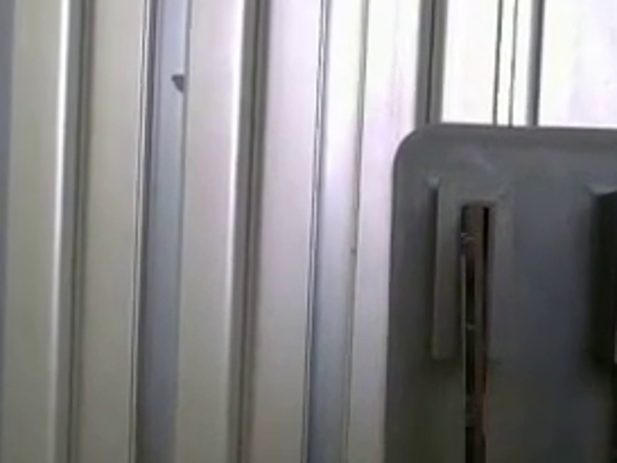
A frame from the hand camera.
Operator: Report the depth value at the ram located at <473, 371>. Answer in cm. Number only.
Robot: 18.7
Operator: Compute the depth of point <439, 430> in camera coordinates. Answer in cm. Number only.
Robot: 19.4
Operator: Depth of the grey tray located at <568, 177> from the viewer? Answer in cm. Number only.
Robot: 19.2
